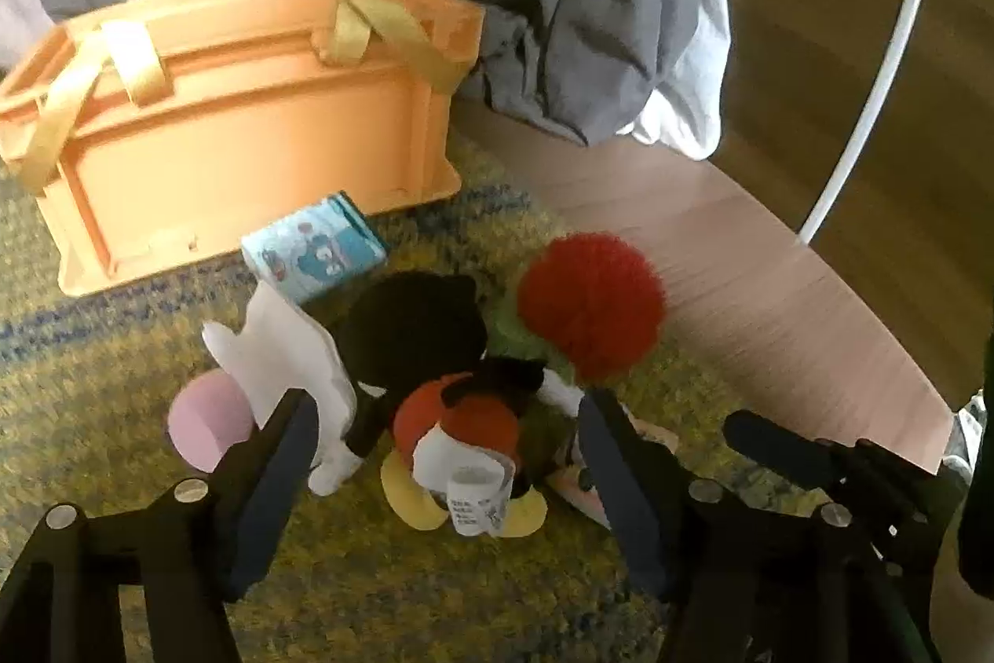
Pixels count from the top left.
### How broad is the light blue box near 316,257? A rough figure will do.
69mm

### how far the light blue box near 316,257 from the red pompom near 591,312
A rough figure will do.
146mm

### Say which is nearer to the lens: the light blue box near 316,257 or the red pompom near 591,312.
the red pompom

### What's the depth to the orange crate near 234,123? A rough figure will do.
239mm

